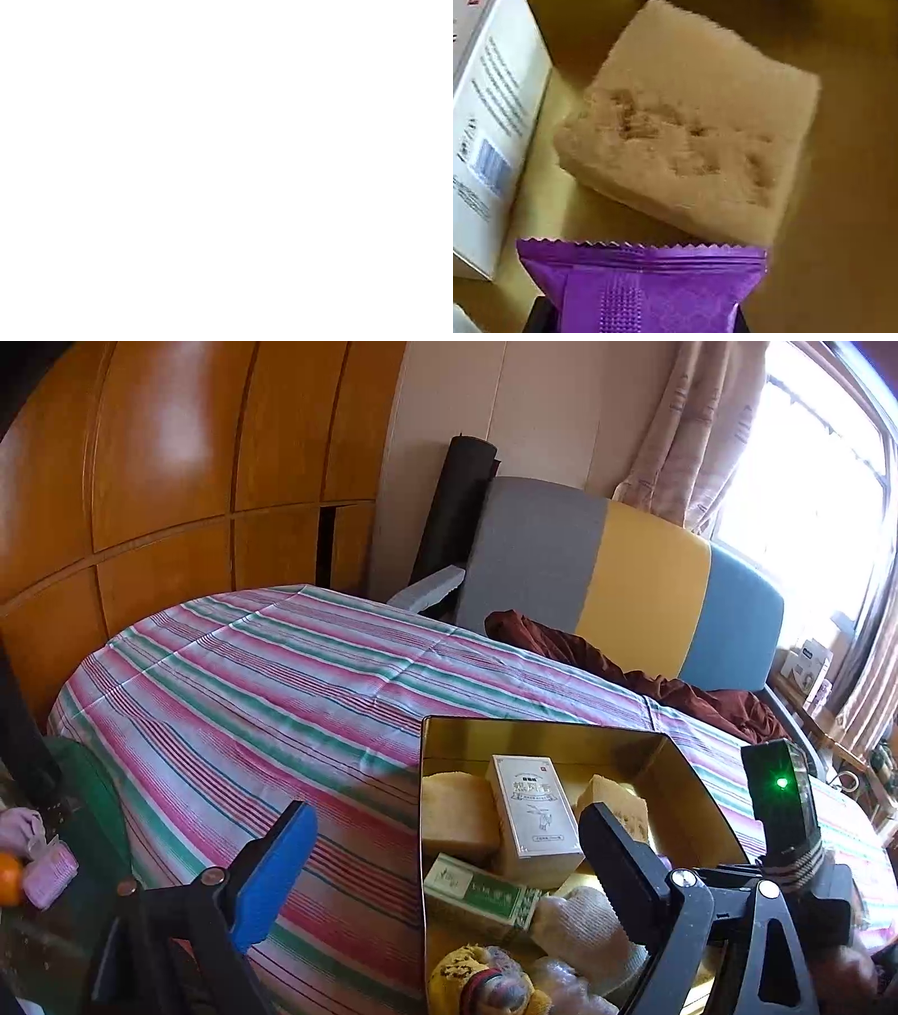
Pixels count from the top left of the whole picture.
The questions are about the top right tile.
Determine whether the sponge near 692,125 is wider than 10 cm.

No

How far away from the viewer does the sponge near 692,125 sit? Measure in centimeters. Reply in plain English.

Roughly 13.9 cm.

